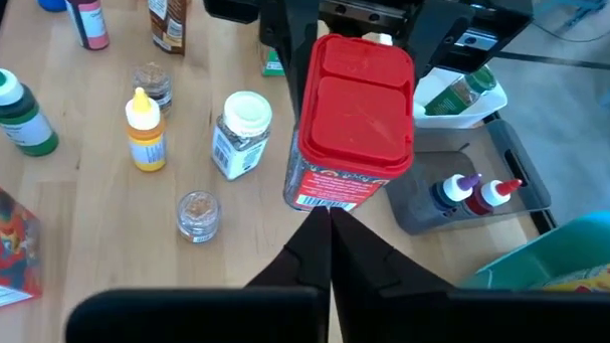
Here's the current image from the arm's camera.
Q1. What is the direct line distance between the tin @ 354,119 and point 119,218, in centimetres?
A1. About 29.1cm.

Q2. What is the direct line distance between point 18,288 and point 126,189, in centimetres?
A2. About 12.4cm.

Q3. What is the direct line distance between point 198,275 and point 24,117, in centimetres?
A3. About 21.0cm.

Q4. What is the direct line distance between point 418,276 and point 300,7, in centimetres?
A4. About 14.3cm.

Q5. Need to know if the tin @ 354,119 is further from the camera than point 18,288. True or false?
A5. False.

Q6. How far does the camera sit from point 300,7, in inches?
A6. About 6.3in.

